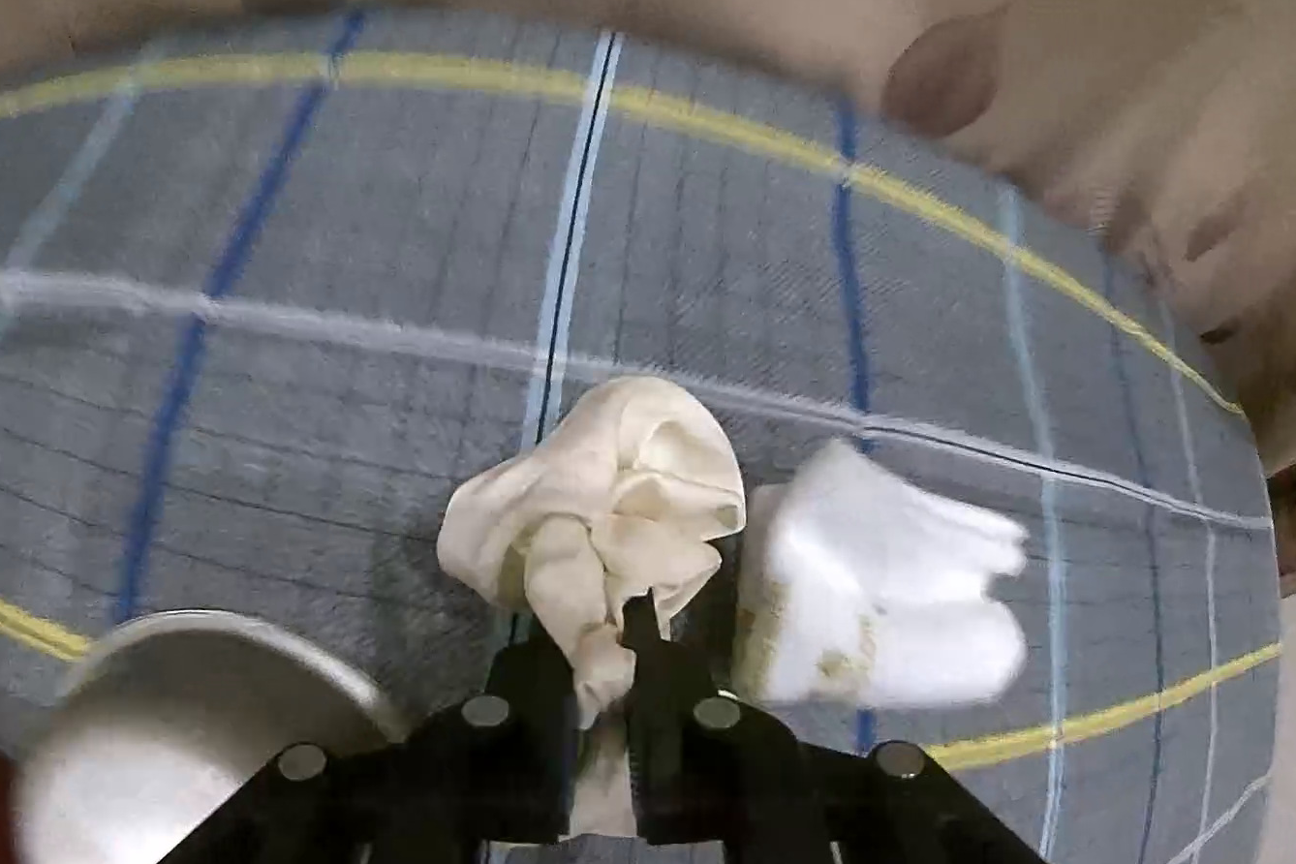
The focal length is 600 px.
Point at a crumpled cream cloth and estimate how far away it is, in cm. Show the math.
Position in the image: (608, 512)
Endpoints: (536, 446), (684, 607)
Size in the image = √((684 − 536)² + (607 − 446)²) = 219 px
True size ≈ 4.4 cm
Distance from the camera = focal length × true size ÷ size in the image = 600 × 4.4 ÷ 219 = 12.1 cm
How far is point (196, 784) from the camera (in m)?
0.095
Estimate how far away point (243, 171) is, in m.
0.142
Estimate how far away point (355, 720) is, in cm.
11.0
